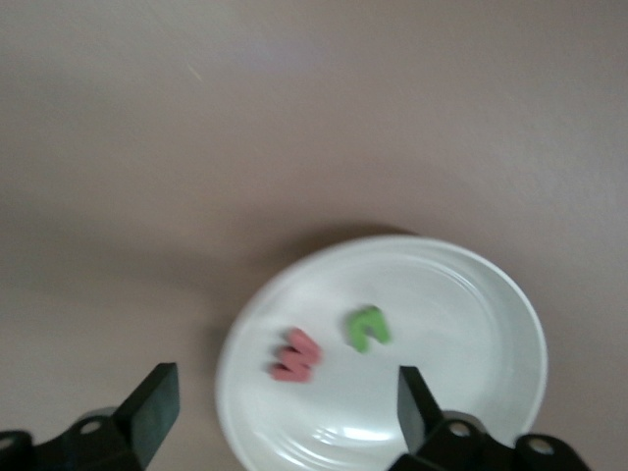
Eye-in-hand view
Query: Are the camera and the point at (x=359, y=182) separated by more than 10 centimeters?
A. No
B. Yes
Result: B.
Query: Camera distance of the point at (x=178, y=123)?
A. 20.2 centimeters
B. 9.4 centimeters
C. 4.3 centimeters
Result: A.
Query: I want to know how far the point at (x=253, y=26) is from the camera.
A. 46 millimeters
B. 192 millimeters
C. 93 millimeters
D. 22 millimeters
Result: B.
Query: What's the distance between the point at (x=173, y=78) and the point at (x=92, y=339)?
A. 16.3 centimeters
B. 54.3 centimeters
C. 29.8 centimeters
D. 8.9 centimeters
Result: A.
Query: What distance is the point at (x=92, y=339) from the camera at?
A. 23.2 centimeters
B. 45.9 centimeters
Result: A.
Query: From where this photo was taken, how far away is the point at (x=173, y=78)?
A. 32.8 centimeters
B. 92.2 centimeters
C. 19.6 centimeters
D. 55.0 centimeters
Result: C.
